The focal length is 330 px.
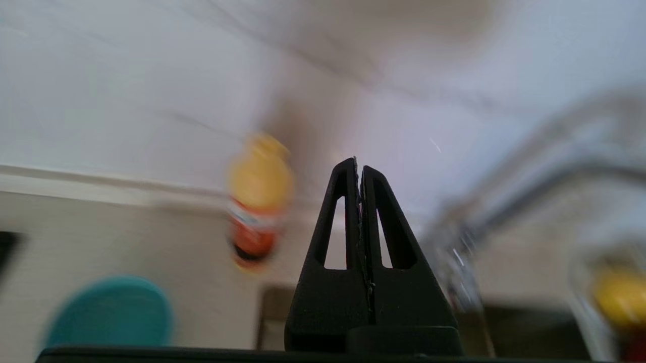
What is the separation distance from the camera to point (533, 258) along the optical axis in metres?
0.522

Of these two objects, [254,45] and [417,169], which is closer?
[254,45]

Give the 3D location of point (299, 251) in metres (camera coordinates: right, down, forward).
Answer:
(-0.031, 0.088, 0.434)

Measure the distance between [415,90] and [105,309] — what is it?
1.185 feet

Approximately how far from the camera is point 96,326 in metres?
0.326

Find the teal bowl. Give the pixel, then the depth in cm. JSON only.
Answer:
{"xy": [108, 313], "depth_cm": 32.9}

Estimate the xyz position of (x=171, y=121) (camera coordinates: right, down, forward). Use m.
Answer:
(-0.133, -0.056, 0.289)

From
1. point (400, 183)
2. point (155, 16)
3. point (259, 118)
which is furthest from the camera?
point (400, 183)

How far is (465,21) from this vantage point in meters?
0.223

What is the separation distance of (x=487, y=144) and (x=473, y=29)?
13.6cm

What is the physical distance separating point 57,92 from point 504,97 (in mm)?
364

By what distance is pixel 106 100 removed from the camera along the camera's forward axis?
10.53 inches

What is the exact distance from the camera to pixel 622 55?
242mm

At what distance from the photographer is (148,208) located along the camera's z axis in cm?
40.1

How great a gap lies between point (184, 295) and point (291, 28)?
12.07 inches

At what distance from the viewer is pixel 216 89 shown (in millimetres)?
263

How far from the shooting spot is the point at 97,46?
23.4cm
